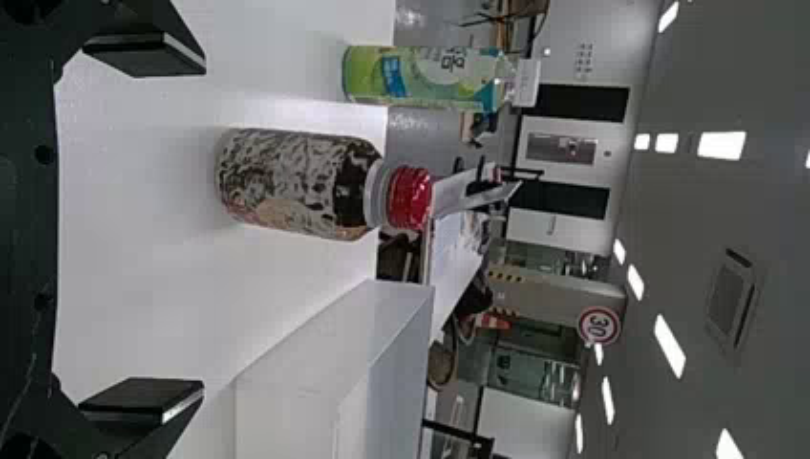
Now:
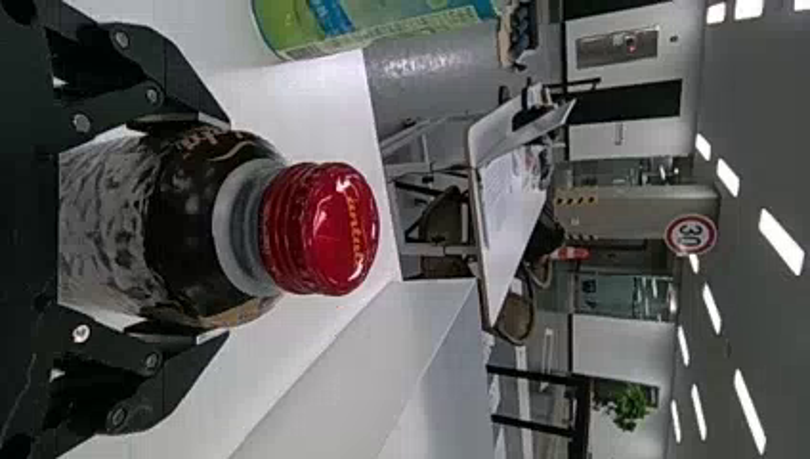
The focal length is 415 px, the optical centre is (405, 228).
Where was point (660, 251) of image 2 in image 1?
[571, 343]
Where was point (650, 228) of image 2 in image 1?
[565, 315]
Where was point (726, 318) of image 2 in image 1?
[619, 410]
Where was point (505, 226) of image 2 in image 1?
[446, 275]
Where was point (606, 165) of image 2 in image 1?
[537, 250]
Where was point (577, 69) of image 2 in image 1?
[526, 159]
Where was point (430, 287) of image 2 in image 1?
[398, 287]
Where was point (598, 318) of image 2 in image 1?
[507, 395]
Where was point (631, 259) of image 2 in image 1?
[545, 342]
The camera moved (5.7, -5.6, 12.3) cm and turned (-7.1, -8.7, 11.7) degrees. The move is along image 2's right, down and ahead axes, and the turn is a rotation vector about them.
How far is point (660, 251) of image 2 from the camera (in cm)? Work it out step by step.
Same point in image 1: (571, 343)
Lens distortion: small
With the camera's turn undone = (571, 343) rotated by (7.1, 8.7, -11.7) degrees = (661, 252)
Shift in x = 661 - 660 = 1 px, too small to triangulate
Estimated depth ~ 1104.3 cm
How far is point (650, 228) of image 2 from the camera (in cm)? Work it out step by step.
Same point in image 1: (565, 315)
Lens distortion: small
With the camera's turn undone = (565, 315) rotated by (7.1, 8.7, -11.7) degrees = (650, 224)
Shift in y = 224 - 228 = -4 px, too small to triangulate
Estimated depth ~ 754.3 cm
